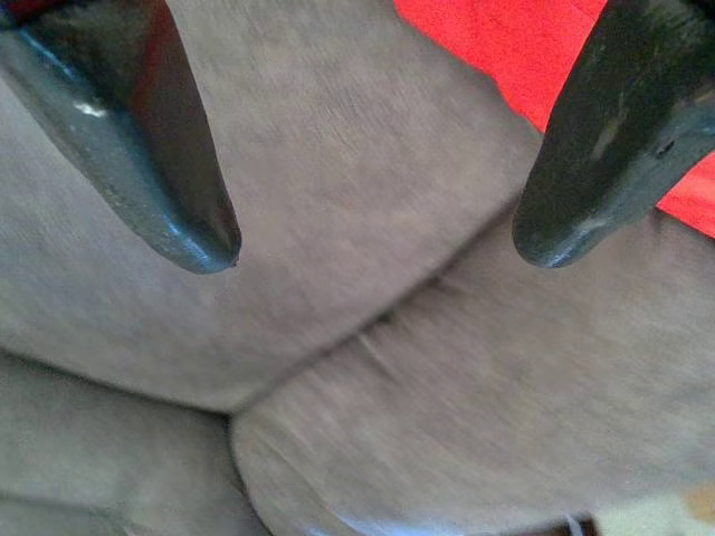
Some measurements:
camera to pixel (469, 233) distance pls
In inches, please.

13.6 inches, roughly.

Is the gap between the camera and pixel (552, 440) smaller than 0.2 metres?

no

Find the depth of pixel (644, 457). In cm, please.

Close to 31.2 centimetres.

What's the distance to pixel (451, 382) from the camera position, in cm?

34.4 centimetres, roughly.

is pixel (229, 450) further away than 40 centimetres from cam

yes

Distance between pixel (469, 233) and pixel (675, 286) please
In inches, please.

Around 5.4 inches.

